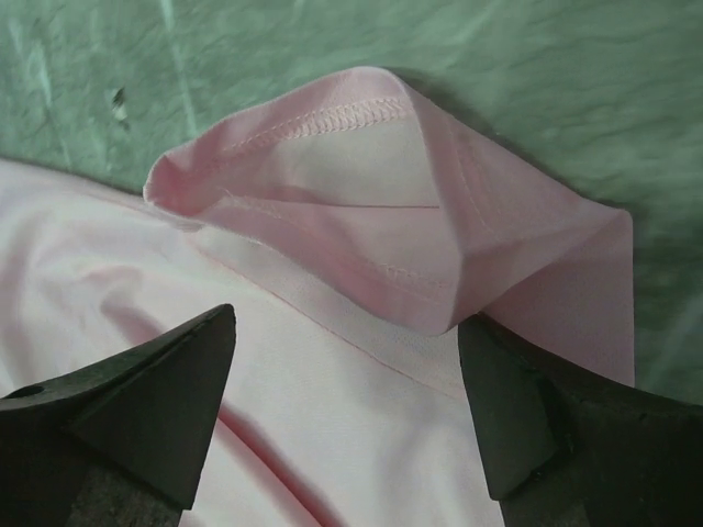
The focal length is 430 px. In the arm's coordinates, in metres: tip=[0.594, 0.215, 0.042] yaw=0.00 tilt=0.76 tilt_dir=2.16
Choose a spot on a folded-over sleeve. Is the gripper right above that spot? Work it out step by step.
Folded-over sleeve: pixel (363, 209)
Where the gripper would land: (361, 303)
Error right in the image: about -0.001 m
Error up in the image: about 0.035 m
Image right, in the arm's axes = (cos(yaw), sin(yaw)) = (cos(0.00), sin(0.00)) = (1.000, 0.000)
Image up, in the arm's axes = (-sin(yaw), cos(yaw)) = (0.000, 1.000)
Move = error right * image right + error up * image up = -0.001 * (1.000, 0.000) + 0.035 * (0.000, 1.000) = (-0.001, 0.035) m
Goal = tip + move = (0.594, 0.215) + (-0.001, 0.035) = (0.593, 0.250) m
Length of the move = sqrt((-0.001)^2 + 0.035^2) = 0.035 m
Lined up (within 0.02 m)? 0.035 >= 0.02, so no
